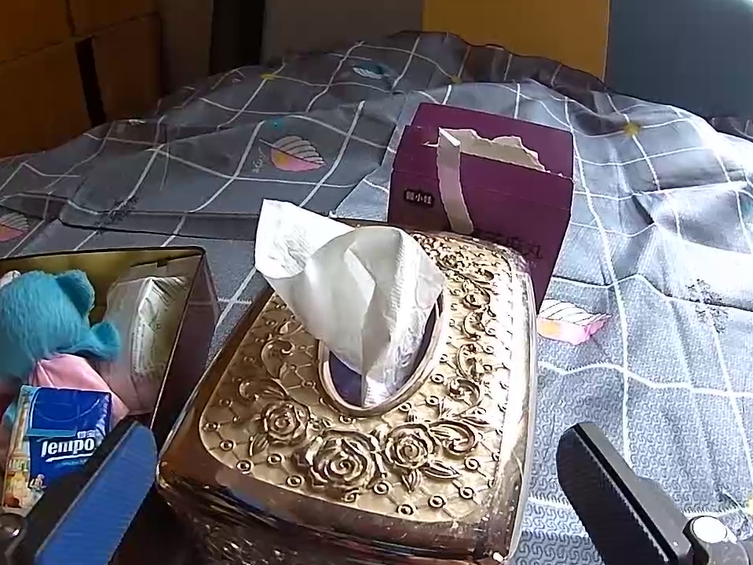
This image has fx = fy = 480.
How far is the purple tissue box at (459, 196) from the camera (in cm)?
26.6
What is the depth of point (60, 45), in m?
0.95
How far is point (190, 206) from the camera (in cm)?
48.7
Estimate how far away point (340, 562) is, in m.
0.13
